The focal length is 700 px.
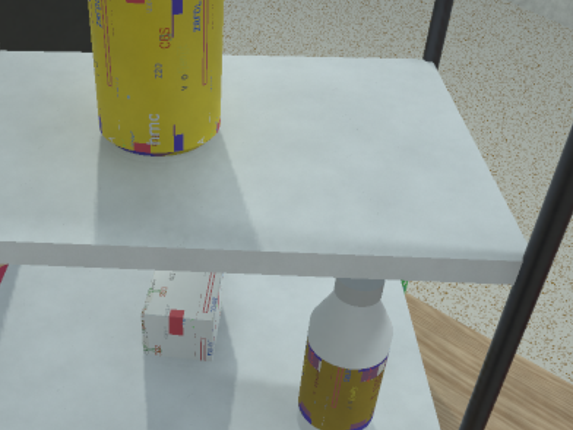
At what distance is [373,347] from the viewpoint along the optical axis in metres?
0.455

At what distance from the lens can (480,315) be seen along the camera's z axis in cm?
236.0

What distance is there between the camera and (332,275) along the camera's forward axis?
39.2 centimetres

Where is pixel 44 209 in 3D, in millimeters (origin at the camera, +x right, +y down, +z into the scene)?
(-141, -4, 395)

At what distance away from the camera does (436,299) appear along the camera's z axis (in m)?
2.407

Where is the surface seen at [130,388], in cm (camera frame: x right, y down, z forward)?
(-12.1, 13.6, 53.1)

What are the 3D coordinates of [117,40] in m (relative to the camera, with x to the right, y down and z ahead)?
(-0.099, -0.103, 0.409)

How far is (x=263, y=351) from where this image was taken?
579 millimetres

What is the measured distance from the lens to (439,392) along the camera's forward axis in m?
0.836

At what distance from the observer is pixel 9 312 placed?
0.588 meters

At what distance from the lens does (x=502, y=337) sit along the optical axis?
1.365ft

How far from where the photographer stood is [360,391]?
1.555 feet
